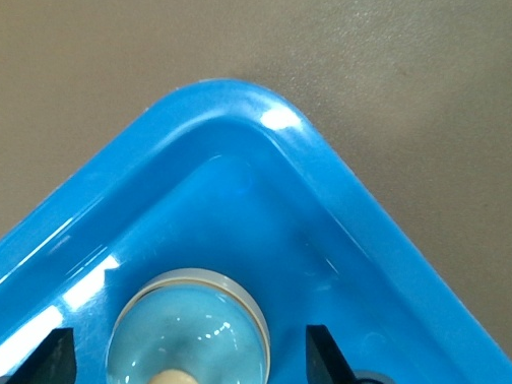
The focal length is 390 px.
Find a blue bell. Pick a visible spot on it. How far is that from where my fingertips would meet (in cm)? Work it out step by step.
Where the fingertips would meet: pixel (190, 333), depth ≈ 16.4 cm
Blue bell: pixel (194, 372), depth ≈ 13.0 cm
Forward = object depth - fingertip depth = 13.0 - 16.4 = -3.4 cm
Right of the fingertips ≈ 0.4 cm
Down from the fingertips ≈ 0.1 cm
Total distance = sqrt(forward^2 + right^2 + down^2) = sqrt((-3.4)^2 + 0.4^2 + 0.1^2) = 3.4 cm
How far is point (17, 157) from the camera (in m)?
0.172
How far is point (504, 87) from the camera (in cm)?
15.5
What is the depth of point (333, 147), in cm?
16.1
